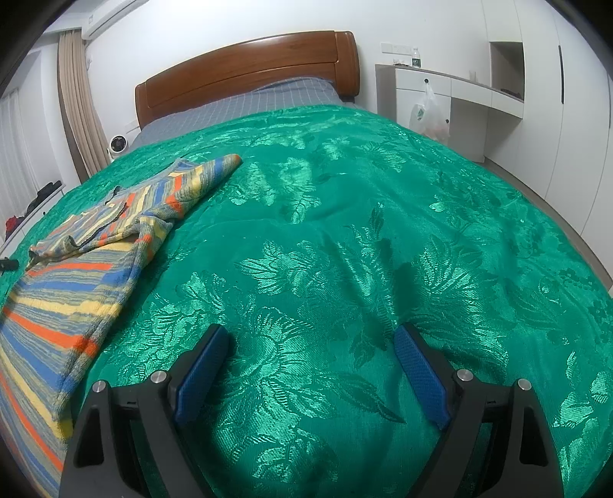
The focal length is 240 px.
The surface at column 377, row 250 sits 5.0 inches from the camera.
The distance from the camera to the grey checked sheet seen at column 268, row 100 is 42.9 inches.
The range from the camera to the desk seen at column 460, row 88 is 37.0 inches.
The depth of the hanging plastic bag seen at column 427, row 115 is 41.7 inches.
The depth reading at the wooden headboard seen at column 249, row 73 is 47.1 inches.
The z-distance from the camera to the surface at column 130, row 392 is 2.1 inches.
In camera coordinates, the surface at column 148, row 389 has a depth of 2.1 inches.
